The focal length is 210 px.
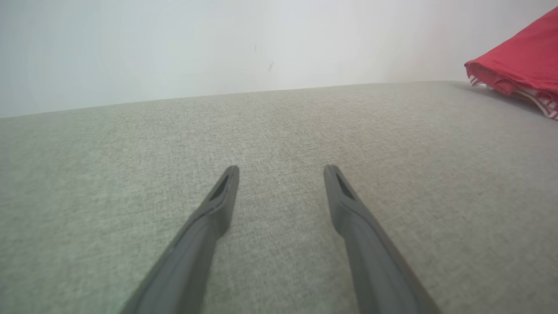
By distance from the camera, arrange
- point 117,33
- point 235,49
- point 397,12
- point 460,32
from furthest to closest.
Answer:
point 460,32 > point 397,12 > point 235,49 > point 117,33

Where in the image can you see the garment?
[518,65]

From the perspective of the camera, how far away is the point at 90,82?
34.7 centimetres

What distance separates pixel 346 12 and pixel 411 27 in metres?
0.222

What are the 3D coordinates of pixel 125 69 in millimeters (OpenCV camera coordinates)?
(-270, -169, 358)

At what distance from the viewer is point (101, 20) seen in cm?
31.1

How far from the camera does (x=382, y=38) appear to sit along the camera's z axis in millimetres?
531

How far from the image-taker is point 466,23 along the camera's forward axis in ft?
1.976

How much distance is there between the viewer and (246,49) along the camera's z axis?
0.421m

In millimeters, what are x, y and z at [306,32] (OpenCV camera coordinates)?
(57, -288, 449)

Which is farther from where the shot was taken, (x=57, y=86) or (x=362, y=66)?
(x=362, y=66)

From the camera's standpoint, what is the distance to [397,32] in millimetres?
540

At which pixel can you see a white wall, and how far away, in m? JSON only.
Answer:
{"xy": [217, 44], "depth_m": 0.396}

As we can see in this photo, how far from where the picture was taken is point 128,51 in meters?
0.347

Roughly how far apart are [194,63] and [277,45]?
17.2cm

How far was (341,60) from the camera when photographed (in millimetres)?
520

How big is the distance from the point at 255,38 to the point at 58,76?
34.4cm

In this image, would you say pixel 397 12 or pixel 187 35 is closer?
pixel 187 35

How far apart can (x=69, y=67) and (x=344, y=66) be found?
0.555 m
